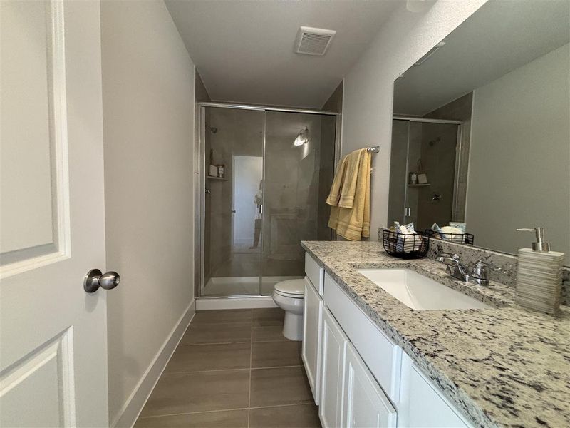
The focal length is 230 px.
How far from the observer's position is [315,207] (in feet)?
9.71

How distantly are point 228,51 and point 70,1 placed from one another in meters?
1.65

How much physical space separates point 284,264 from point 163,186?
6.16 feet

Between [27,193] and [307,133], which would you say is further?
[307,133]

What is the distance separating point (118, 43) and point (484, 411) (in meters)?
1.54

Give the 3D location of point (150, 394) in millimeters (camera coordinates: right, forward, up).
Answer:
(-771, 1321, -1032)

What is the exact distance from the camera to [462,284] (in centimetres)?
78

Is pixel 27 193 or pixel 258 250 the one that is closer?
pixel 27 193

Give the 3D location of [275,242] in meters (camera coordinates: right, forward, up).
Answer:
(-0.12, 2.99, -0.37)

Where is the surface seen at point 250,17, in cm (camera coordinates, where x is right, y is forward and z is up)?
(-23, 153, 131)

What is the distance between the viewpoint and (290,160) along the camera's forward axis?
9.59ft

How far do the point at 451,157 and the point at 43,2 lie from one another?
4.62 feet

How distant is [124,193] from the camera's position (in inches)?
41.7

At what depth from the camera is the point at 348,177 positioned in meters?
1.84

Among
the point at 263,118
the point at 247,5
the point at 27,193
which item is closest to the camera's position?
the point at 27,193

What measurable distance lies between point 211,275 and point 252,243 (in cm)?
61

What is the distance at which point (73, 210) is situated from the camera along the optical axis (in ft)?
1.76

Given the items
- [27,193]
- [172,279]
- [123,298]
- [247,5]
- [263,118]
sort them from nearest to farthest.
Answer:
[27,193] → [123,298] → [247,5] → [172,279] → [263,118]

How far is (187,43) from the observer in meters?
1.82

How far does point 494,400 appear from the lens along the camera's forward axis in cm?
31

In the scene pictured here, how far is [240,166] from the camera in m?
2.85

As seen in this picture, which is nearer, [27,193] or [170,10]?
[27,193]

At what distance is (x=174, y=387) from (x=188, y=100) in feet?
6.97
